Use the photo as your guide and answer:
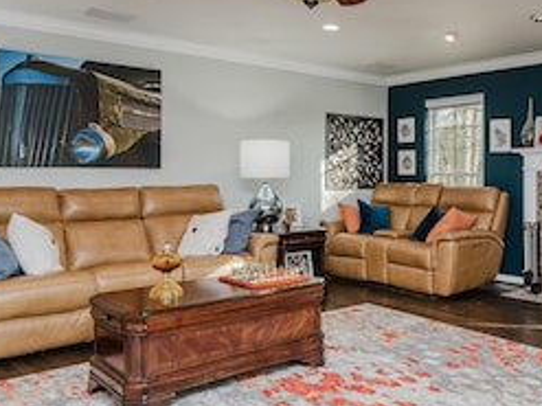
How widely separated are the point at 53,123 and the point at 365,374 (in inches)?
132

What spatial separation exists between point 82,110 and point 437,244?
3.20 m

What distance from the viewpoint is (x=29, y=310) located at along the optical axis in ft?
13.5

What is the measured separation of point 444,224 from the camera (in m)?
5.49

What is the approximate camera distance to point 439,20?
4.36 m

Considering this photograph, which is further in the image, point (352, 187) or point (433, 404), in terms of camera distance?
point (352, 187)

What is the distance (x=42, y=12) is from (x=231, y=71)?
1.70 m

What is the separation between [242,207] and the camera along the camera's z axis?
6.16 meters

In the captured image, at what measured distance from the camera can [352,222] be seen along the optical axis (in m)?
6.43

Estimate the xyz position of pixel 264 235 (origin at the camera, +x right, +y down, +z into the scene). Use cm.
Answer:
(0, 26, 499)

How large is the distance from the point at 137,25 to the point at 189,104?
92cm

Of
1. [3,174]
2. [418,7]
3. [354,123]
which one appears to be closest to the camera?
[418,7]

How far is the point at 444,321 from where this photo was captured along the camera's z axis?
170 inches

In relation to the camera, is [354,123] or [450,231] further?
[354,123]

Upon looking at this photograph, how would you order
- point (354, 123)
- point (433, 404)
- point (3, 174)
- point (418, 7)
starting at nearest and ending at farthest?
point (433, 404) → point (418, 7) → point (3, 174) → point (354, 123)

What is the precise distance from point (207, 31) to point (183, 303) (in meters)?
2.88

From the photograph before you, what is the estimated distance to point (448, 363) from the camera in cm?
335

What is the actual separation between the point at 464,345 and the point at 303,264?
118cm

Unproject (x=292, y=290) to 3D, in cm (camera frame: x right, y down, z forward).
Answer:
(16, 49, 337)

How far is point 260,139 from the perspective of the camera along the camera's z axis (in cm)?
614

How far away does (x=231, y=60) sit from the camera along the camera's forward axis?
19.7 ft

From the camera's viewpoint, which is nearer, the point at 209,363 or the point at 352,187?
the point at 209,363

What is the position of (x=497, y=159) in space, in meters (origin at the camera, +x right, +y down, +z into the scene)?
(2.46, -0.48, 5.91)
